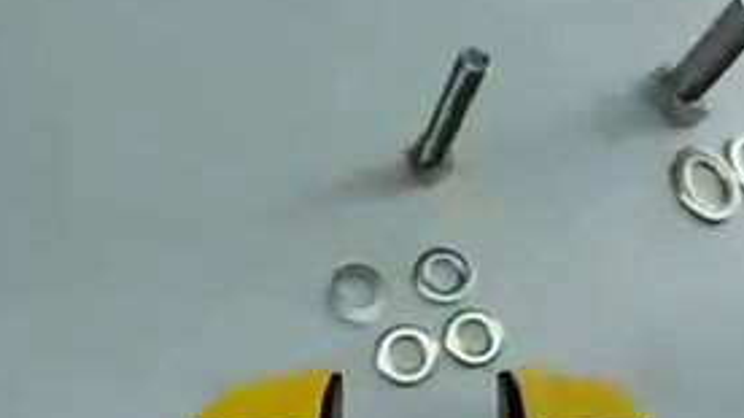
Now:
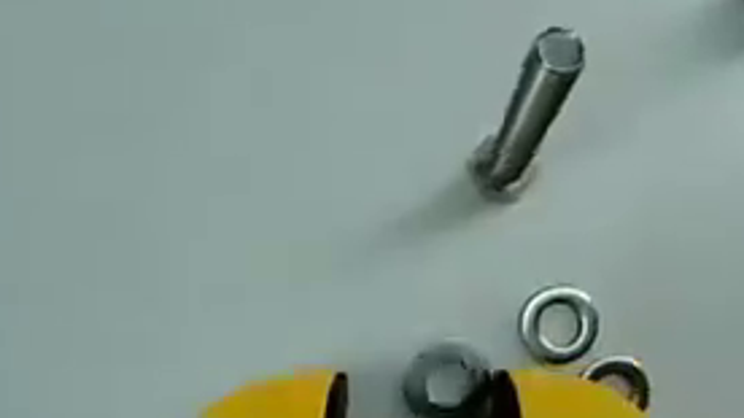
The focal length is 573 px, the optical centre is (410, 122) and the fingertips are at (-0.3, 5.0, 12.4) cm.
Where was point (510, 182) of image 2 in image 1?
[430, 167]
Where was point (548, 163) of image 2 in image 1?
[461, 165]
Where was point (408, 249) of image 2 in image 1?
[326, 211]
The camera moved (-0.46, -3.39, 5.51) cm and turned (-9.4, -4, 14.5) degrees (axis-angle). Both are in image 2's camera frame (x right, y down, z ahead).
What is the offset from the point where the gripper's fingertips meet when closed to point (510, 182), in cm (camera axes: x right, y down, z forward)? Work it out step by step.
Same point in image 1: (430, 167)
Lens distortion: small
Without the rotation = (430, 167) rotated by (9.4, 4, -14.5) degrees = (469, 62)
Shift in y = 62 - 182 = -120 px
Pixels from centre = 62 - 122 = -60 px
Depth = (focal length * move down - pixels from centre * move ahead) / shift = (573 * (-3.39) - (-60) * 5.51) / (-120) = (-1942.47 - (-330.6)) / (-120) = -1611.87 / (-120) = 13.4 cm
Right of the camera = (x - centre x) * depth / focal length = (510 - 410) * 13.4 / 573 = 2.3 cm
Down from the camera = (y - centre y) * depth / focal length = (182 - 122) * 13.4 / 573 = 1.4 cm
From the fingertips = (right, down, depth) - fingertips = (2.3, 1.4, 13.4) - (-0.3, 5.0, 12.4) = (2.6, -3.6, 1.0) cm
Between the fingers? no
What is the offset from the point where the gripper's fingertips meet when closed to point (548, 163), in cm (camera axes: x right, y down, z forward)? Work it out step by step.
Same point in image 1: (461, 165)
Lens distortion: small
Without the rotation = (461, 165) rotated by (9.4, 4, -14.5) degrees = (499, 52)
Shift in y = 52 - 163 = -111 px
Pixels from centre = 52 - 122 = -70 px
Depth = (focal length * move down - pixels from centre * move ahead) / shift = (573 * (-3.39) - (-70) * 5.51) / (-111) = (-1942.47 - (-385.7)) / (-111) = -1556.77 / (-111) = 14.0 cm
Right of the camera = (x - centre x) * depth / focal length = (548 - 410) * 14.0 / 573 = 3.4 cm
Down from the camera = (y - centre y) * depth / focal length = (163 - 122) * 14.0 / 573 = 1.0 cm
From the fingertips = (right, down, depth) - fingertips = (3.4, 1.0, 14.0) - (-0.3, 5.0, 12.4) = (3.7, -4.0, 1.6) cm
Between the fingers? no
